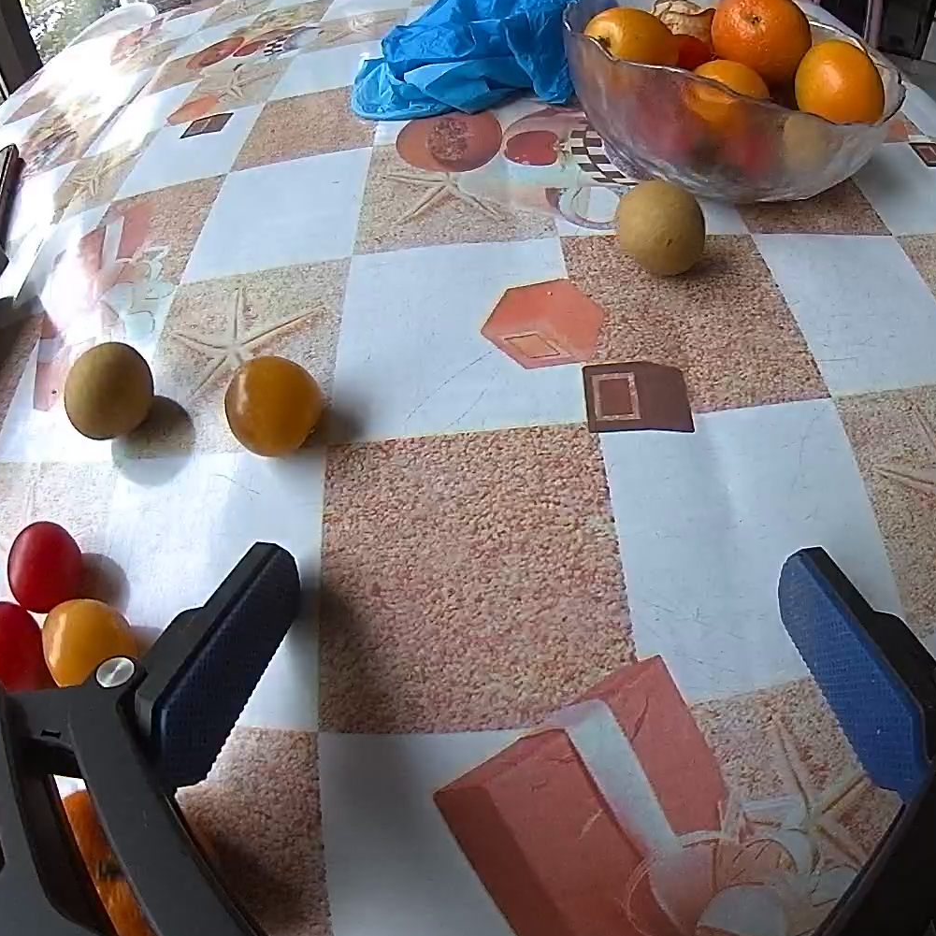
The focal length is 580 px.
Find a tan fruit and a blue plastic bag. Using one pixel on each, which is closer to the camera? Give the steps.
Tan fruit: at (662, 228), depth ≈ 14.8 cm
Blue plastic bag: at (485, 43), depth ≈ 20.6 cm
Depths: 14.8 < 20.6
Closer: tan fruit
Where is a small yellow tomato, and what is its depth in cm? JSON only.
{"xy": [80, 634], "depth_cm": 8.4}
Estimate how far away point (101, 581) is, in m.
0.11
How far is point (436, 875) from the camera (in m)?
0.08
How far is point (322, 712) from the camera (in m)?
0.10
